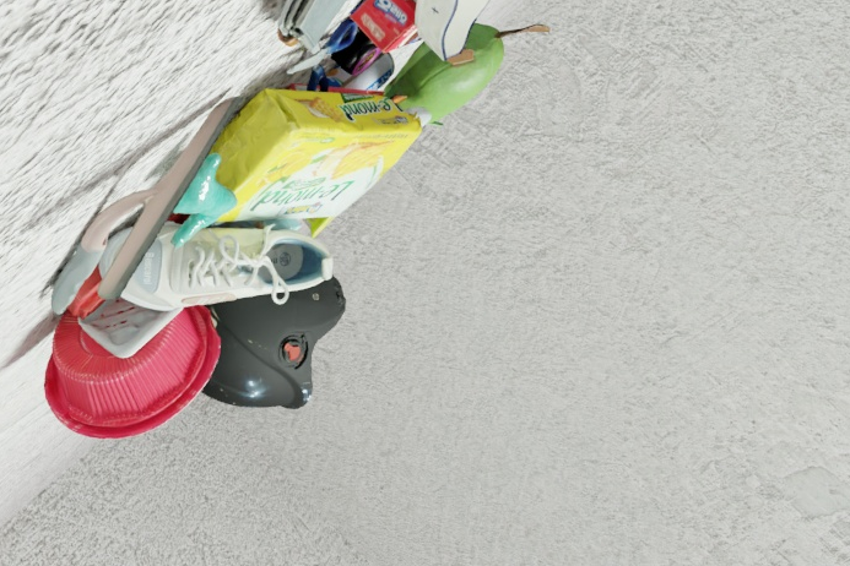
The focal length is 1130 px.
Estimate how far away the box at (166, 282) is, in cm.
115.7
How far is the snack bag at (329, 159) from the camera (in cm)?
114.2
